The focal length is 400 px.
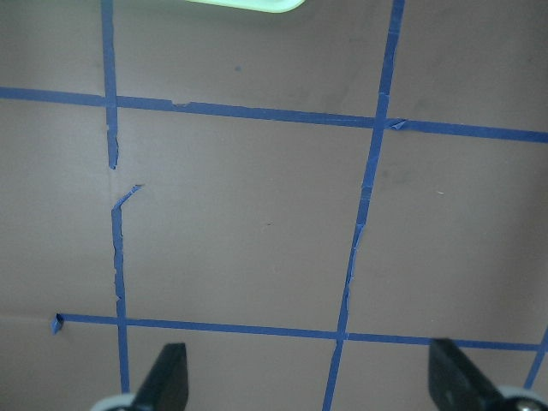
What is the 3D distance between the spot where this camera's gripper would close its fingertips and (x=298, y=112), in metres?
0.247

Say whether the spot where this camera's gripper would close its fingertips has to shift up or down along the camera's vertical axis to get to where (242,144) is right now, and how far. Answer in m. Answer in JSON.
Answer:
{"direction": "up", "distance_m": 0.116}

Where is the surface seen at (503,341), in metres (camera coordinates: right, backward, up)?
(0.261, -0.452, -0.154)

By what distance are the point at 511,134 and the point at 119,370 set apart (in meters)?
0.486

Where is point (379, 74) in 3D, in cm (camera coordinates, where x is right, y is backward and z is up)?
(9.2, -35.1, 11.7)

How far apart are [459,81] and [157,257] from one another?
13.16 inches

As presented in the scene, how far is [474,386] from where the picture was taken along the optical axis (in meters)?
0.112

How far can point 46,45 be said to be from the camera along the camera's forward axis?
0.338 meters

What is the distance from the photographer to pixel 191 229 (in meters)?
0.400

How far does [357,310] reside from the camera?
1.429 ft

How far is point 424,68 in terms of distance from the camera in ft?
1.146

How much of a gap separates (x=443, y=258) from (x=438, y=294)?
0.045 meters

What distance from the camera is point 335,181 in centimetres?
38.4

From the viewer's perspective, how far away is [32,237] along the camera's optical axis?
400 mm

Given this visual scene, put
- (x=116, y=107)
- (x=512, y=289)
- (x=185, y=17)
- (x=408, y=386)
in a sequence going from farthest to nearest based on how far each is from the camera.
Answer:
(x=408, y=386) > (x=512, y=289) > (x=116, y=107) > (x=185, y=17)

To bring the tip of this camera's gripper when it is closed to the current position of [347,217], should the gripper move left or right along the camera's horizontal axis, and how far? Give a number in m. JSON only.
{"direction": "right", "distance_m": 0.060}

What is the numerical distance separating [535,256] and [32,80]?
518 millimetres

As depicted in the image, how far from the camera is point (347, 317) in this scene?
1.439ft

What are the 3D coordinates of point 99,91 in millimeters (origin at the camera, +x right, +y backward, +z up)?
(-156, -352, 103)

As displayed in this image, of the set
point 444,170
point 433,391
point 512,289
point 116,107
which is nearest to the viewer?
point 433,391

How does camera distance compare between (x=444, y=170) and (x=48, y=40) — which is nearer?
(x=48, y=40)

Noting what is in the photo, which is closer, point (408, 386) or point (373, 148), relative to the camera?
point (373, 148)

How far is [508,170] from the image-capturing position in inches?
15.08

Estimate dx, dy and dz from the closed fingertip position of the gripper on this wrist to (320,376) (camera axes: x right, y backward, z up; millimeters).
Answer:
(41, -307, -142)

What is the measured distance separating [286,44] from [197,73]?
0.081m

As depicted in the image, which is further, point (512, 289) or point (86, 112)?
point (512, 289)

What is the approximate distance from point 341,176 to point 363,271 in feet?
0.355
